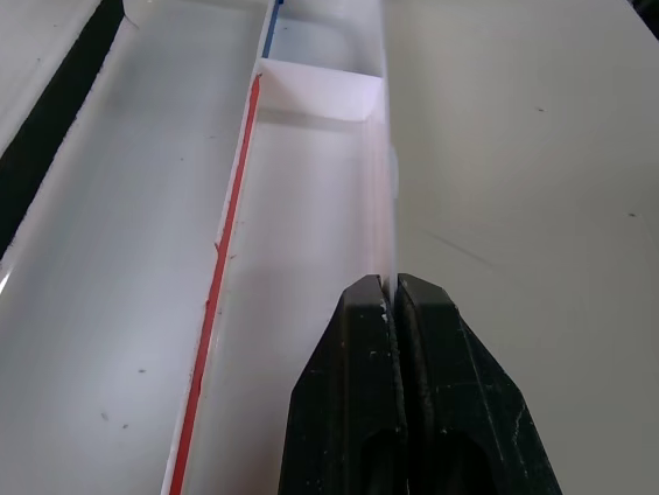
Question: which of the spot at pixel (54,264) and the spot at pixel (518,270) does the camera see from farther away
Answer in a sentence.
Answer: Between the spot at pixel (54,264) and the spot at pixel (518,270), the object deeper in the scene is the spot at pixel (518,270).

Question: More than 20 centimeters between the camera and the spot at pixel (23,313)? Reply YES or NO.
Answer: NO

Question: how far away is the spot at pixel (102,129) from the camera in this shot
Answer in a sentence.
Answer: From where the picture was taken, the spot at pixel (102,129) is about 12.9 centimeters away.

Question: Estimate the camera's range to the spot at pixel (62,325). Answer in a sentence.
Answer: Relative to the camera, the spot at pixel (62,325) sits at a depth of 9.8 centimeters.

Question: Calculate the distance from the spot at pixel (518,270) to the spot at pixel (54,264). Answer in a sentence.
Answer: A straight line from the spot at pixel (518,270) to the spot at pixel (54,264) would be 11.6 centimeters long.

Question: What depth would a depth sensor at the camera report for the spot at pixel (71,335)? Answer in a sentence.
Answer: In camera coordinates, the spot at pixel (71,335) has a depth of 9.7 centimeters.

Question: What's the distance from my viewpoint to the spot at pixel (63,220)? Answer in a sentence.
Answer: The estimated depth of the spot at pixel (63,220) from the camera is 11.2 centimeters.

